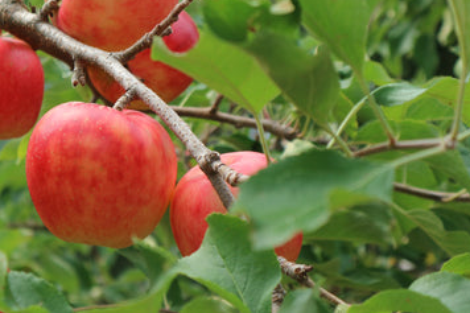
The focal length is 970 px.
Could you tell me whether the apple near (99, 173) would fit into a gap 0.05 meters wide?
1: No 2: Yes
1
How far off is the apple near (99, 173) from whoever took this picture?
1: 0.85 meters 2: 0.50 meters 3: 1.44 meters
2
